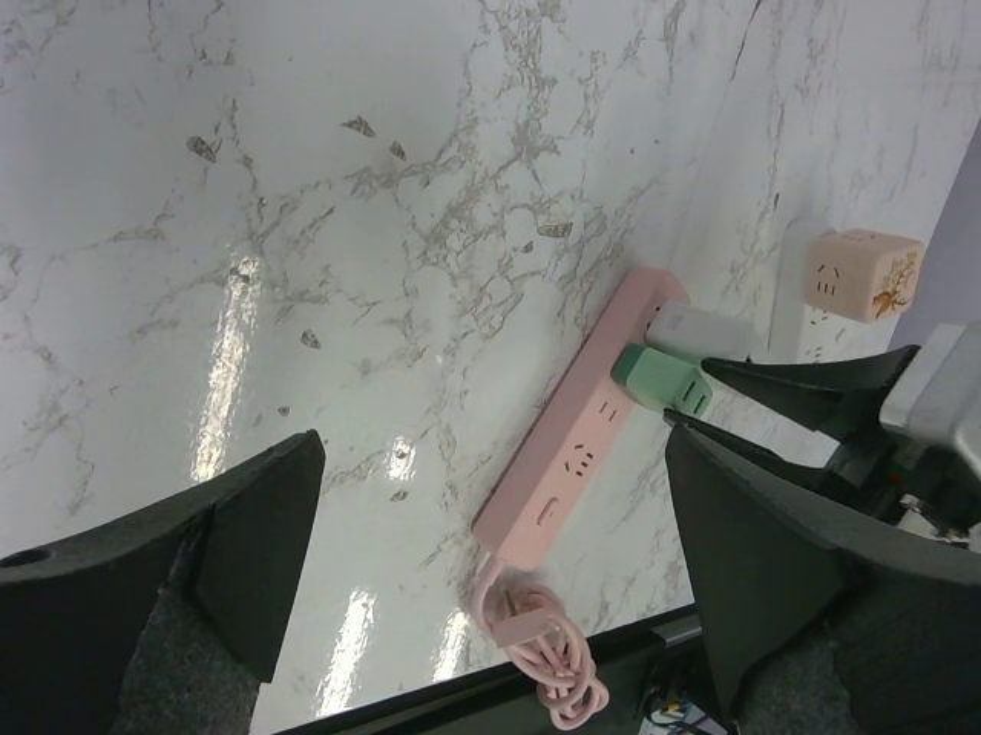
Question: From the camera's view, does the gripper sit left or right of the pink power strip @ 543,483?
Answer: Left.

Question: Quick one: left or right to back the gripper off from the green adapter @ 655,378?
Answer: Left.

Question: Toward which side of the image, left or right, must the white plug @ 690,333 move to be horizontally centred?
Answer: Left.

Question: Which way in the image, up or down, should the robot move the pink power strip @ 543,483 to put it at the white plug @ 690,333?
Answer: Up.

